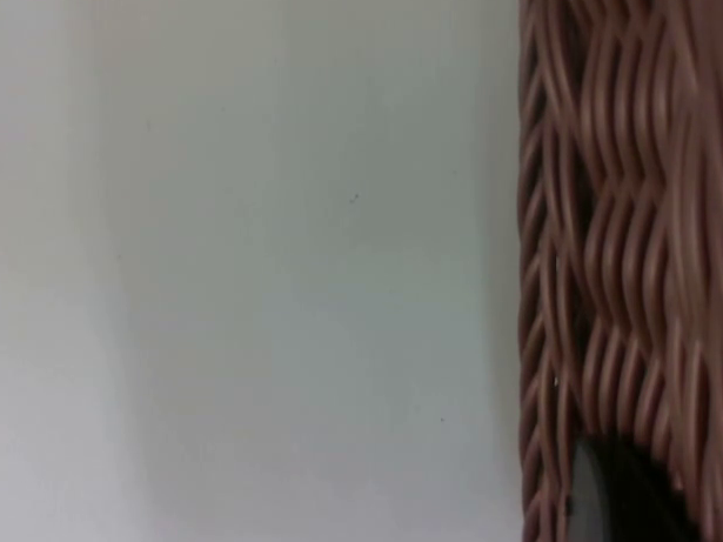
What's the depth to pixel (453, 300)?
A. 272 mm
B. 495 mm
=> A.
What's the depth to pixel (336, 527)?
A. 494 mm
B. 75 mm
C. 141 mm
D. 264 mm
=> D.
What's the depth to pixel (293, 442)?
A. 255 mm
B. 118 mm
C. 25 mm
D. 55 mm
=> A.
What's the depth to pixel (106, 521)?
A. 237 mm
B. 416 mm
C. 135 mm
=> A.
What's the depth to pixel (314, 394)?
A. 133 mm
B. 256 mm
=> B.
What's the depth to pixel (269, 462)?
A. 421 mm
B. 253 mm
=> B.
